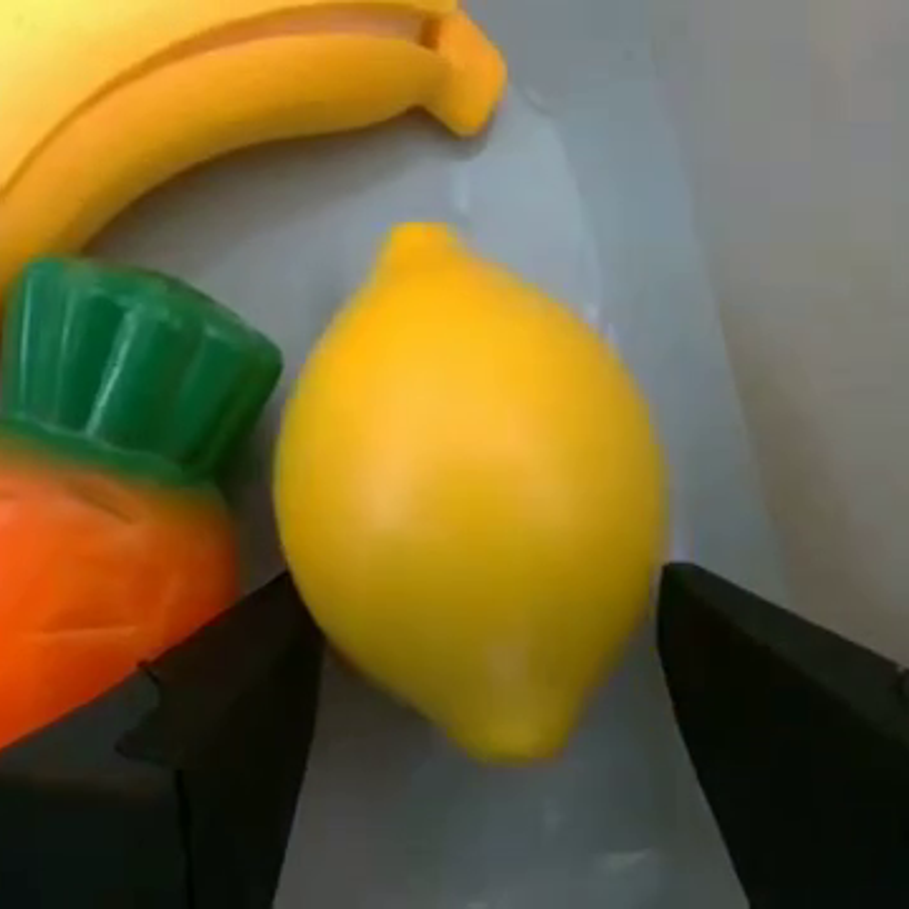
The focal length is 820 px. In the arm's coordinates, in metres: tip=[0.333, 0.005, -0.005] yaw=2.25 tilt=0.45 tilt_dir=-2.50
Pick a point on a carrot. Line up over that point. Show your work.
Carrot: pixel (56, 556)
Spot straight below the gripper: (490, 598)
Gap right in the picture ≈ -0.045 m
Gap up in the picture ≈ 0.006 m
Picture right, in the arm's axes = (cos(yaw), sin(yaw)) = (cos(2.25), sin(2.25)) = (-0.628, 0.778)
Picture up, in the arm's axes = (-sin(yaw), cos(yaw)) = (-0.778, -0.628)
Move = gap right × picture right + gap up × picture up = -0.045 × (-0.628, 0.778) + 0.006 × (-0.778, -0.628) = (0.024, -0.039) m
Target = tip + move = (0.333, 0.005) + (0.024, -0.039) = (0.357, -0.034) m
Distance to move = √(0.024² + (-0.039)²) = 0.046 m
Lined up already (within 0.02 m)? 0.046 ≥ 0.02, so no
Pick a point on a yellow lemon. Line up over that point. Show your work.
Yellow lemon: pixel (470, 463)
Spot straight below the gripper: (490, 598)
Gap right in the picture ≈ -0.006 m
Gap up in the picture ≈ 0.015 m
Picture right, in the arm's axes = (cos(yaw), sin(yaw)) = (cos(2.25), sin(2.25)) = (-0.628, 0.778)
Picture up, in the arm's axes = (-sin(yaw), cos(yaw)) = (-0.778, -0.628)
Move = gap right × picture right + gap up × picture up = -0.006 × (-0.628, 0.778) + 0.015 × (-0.778, -0.628) = (-0.008, -0.014) m
Target = tip + move = (0.333, 0.005) + (-0.008, -0.014) = (0.325, -0.009) m
Distance to move = √((-0.008)² + (-0.014)²) = 0.016 m
Lined up already (within 0.02 m)? 0.016 < 0.02, so yes
